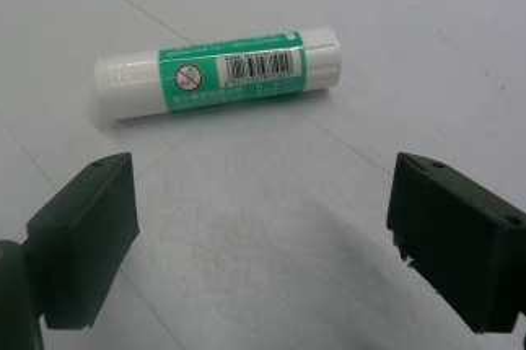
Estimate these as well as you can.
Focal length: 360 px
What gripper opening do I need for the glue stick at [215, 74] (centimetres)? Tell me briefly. The real-world width of the glue stick at [215, 74] is close to 2.3 centimetres.
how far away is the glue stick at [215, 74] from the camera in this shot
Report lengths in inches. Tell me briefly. The distance from the camera to the glue stick at [215, 74] is 5.4 inches.
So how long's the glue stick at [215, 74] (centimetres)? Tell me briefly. From one end to the other, the glue stick at [215, 74] is roughly 9.6 centimetres.
